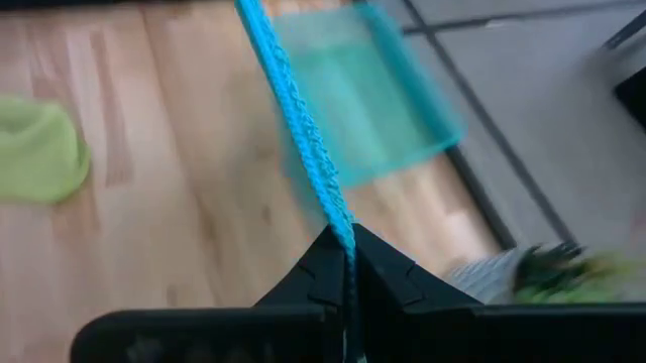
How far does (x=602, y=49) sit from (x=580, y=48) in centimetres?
19.4

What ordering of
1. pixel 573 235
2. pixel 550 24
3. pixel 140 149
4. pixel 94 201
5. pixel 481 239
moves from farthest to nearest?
pixel 550 24 → pixel 573 235 → pixel 481 239 → pixel 140 149 → pixel 94 201

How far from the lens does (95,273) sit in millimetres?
327

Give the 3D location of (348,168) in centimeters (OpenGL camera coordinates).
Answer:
(3.7, 1.5, -44.4)

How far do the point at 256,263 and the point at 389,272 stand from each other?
0.317 meters

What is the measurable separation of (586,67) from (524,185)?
122.7 cm

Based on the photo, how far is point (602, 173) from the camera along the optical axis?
5.855 feet

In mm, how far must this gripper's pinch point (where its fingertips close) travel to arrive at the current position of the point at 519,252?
264

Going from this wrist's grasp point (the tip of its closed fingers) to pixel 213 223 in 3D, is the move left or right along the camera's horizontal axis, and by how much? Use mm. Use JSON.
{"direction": "left", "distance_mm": 134}

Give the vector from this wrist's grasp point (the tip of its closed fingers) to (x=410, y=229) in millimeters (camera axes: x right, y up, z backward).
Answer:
(105, -46, -319)

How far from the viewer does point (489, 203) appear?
45.8 cm

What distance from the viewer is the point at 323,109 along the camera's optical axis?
476 mm

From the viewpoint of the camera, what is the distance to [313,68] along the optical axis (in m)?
0.506

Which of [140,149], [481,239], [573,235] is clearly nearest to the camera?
[140,149]

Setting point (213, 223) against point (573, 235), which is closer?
point (213, 223)

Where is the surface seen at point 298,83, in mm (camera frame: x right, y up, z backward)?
(-34, 143, -487)

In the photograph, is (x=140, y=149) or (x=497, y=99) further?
(x=497, y=99)

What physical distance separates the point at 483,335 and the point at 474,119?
1926mm

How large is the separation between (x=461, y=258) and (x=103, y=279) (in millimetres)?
414

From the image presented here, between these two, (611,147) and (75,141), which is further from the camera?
(611,147)

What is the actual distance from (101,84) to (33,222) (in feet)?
0.610

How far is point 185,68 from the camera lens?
456 mm

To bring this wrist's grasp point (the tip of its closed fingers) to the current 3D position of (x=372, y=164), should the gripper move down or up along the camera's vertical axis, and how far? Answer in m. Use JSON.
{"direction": "up", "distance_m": 0.039}

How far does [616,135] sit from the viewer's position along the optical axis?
1948mm

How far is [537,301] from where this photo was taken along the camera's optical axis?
10.35 inches

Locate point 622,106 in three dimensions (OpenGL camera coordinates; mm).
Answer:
(1929, 472, -2085)

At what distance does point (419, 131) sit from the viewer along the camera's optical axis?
493 millimetres
